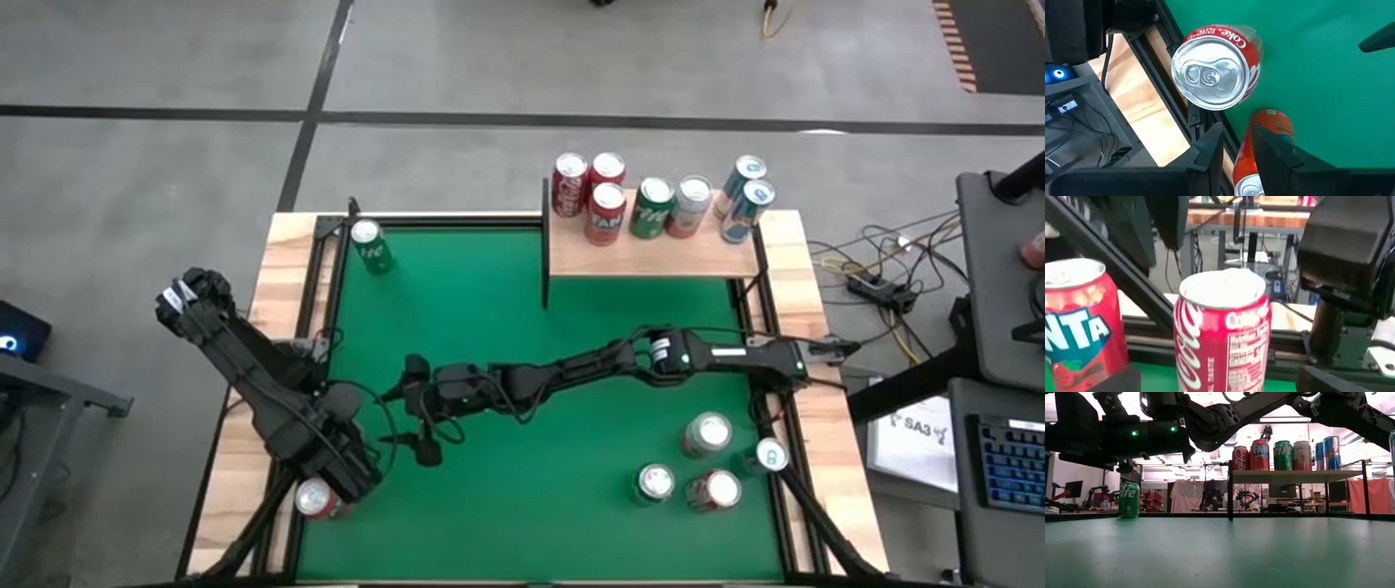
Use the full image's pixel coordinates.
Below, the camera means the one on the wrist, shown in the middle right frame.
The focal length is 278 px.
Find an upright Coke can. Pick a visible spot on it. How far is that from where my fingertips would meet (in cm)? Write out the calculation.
Where the fingertips would meet: pixel (1226, 379), depth ≈ 10.9 cm
Upright Coke can: pixel (1221, 355), depth ≈ 16.5 cm
Forward = object depth - fingertip depth = 16.5 - 10.9 = 5.6 cm
Right of the fingertips ≈ 0.3 cm
Down from the fingertips ≈ -0.5 cm
Distance = √(forward² + right² + down²) = √(5.6² + 0.3² + (-0.5)²) = 5.6 cm
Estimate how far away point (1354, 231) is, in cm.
19.9
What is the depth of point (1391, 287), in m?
0.208
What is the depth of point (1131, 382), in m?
0.094
